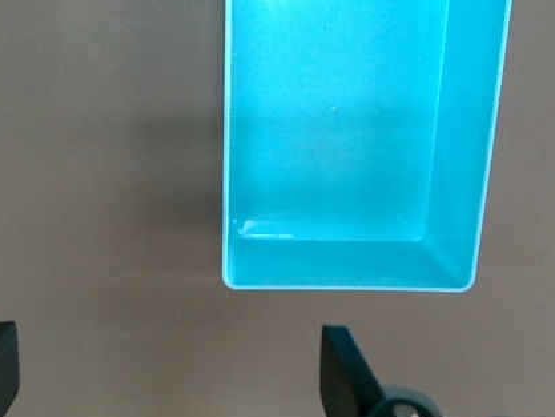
Along where the gripper points, the separation between its tips and the blue box near (473,96) is 31.7cm.
The planar move that aligns the end effector with the blue box near (473,96) is 25.8cm right and 7.4cm up.
